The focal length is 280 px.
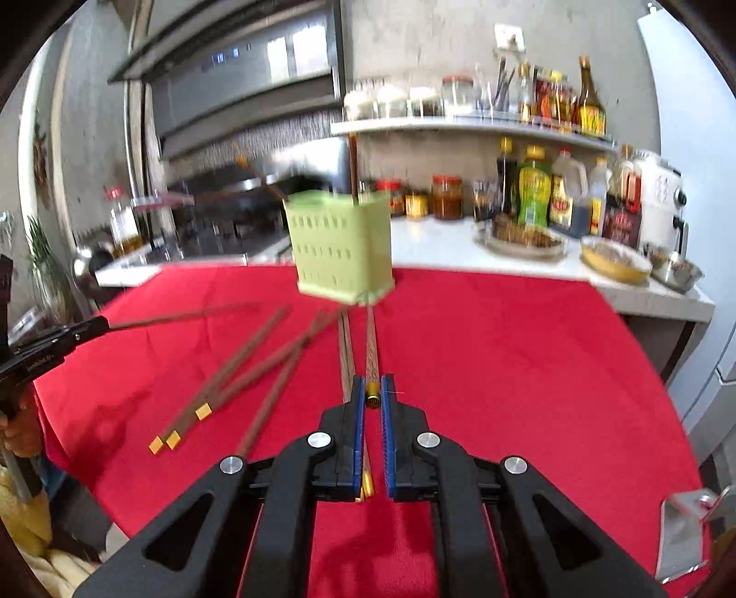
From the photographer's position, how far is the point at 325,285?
402 millimetres

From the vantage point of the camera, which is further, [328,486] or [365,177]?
[365,177]

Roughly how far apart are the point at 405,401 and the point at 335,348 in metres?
0.104

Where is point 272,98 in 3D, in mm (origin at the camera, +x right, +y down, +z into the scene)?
(-332, -722, 702)

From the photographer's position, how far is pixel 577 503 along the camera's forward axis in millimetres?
123

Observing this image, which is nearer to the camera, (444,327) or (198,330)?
(444,327)

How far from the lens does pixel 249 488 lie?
6.1 cm

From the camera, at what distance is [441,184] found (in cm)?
71.0

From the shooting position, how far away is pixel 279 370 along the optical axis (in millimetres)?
274

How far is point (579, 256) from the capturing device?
20.17 inches

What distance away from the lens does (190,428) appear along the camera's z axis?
20.6cm

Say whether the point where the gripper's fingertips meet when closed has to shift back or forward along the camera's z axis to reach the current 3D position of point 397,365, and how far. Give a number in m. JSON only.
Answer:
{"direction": "forward", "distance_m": 0.143}

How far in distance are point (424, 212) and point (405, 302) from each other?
1.711ft

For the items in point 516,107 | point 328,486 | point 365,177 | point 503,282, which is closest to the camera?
point 328,486

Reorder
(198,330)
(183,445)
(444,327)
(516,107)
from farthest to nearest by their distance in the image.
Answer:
(516,107), (198,330), (444,327), (183,445)

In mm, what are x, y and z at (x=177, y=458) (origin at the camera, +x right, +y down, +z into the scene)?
(-165, 124, 177)

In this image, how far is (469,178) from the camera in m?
0.747

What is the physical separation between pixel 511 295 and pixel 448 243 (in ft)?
0.854

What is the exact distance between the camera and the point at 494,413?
8.18 inches

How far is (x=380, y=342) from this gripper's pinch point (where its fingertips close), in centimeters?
17.5

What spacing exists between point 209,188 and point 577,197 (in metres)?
1.328

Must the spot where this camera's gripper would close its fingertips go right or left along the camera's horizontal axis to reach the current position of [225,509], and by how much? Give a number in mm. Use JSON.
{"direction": "left", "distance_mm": 35}

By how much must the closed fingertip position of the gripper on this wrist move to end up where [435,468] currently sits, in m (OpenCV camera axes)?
(0.017, 0.006, -0.060)

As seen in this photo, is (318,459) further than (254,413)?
No

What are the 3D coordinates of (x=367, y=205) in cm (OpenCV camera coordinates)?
(-0.5, -12.9, 32.0)

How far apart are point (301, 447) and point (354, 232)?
0.294m

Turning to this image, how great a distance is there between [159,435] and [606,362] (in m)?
0.464
